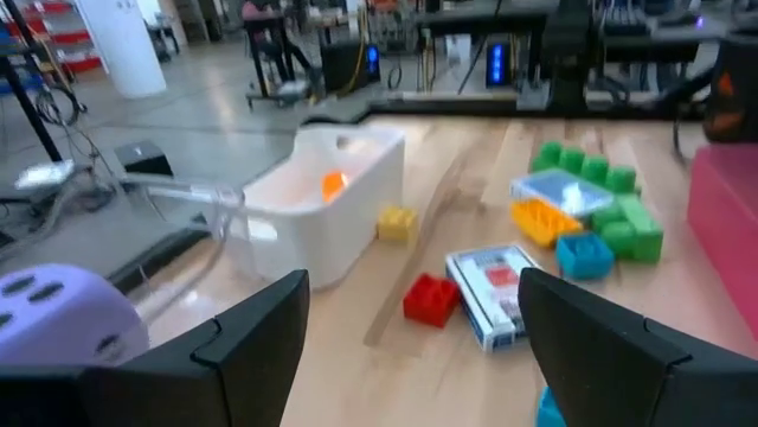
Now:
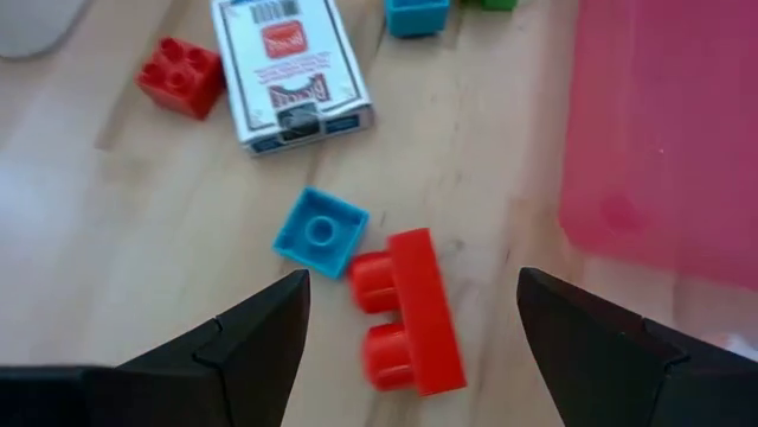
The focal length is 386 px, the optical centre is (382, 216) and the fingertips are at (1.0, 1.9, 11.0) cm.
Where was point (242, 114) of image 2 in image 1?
[482, 316]
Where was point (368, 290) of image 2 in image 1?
out of view
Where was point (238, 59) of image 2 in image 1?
[472, 286]
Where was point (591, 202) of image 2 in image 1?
out of view
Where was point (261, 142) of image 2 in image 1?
[500, 336]
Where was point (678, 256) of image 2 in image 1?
out of view
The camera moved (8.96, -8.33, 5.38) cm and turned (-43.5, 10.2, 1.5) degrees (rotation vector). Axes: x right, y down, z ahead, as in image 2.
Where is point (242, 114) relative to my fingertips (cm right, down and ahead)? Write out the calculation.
In image 1: (482, 316)
Lens distortion: small
With the camera's turn undone = (482, 316) rotated by (43.5, -10.2, -1.5) degrees = (413, 1)
Shift in x = 413 - 242 = 171 px
Pixels from centre = 413 - 382 = 31 px
Depth = (focal length * move right - pixels from centre * move ahead) / shift = (386 * 8.96 - 31 * 5.38) / 171 = (3458.56 - 166.78) / 171 = 3291.78 / 171 = 19.3 cm
Right of the camera = (x - centre x) * depth / focal length = (242 - 382) * 19.3 / 386 = -7.0 cm
Down from the camera = (y - centre y) * depth / focal length = (114 - 216) * 19.3 / 386 = -5.1 cm
From the fingertips = (right, down, depth) - fingertips = (-7.0, -5.1, 19.3) - (1.0, 1.9, 11.0) = (-8.0, -7.0, 8.3) cm
Between the fingers? no
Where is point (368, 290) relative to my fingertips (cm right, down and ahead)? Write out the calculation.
In image 1: out of view, so can't triangulate
Depth: about 15.9 cm
Right of the camera = (x - centre x) * depth / focal length = (368 - 382) * 15.9 / 386 = -0.6 cm
Down from the camera = (y - centre y) * depth / focal length = (290 - 216) * 15.9 / 386 = 3.0 cm
From the fingertips = (right, down, depth) - fingertips = (-0.6, 3.0, 15.9) - (1.0, 1.9, 11.0) = (-1.6, 1.1, 4.9) cm
Between the fingers? no
